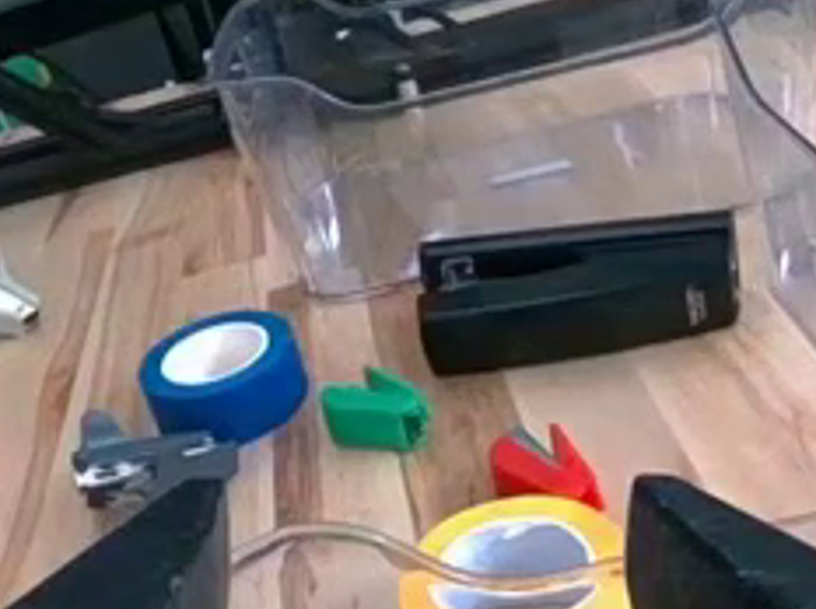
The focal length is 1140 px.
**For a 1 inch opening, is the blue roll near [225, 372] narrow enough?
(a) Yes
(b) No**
b

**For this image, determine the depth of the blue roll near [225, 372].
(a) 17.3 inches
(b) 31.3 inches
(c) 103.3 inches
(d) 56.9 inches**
a

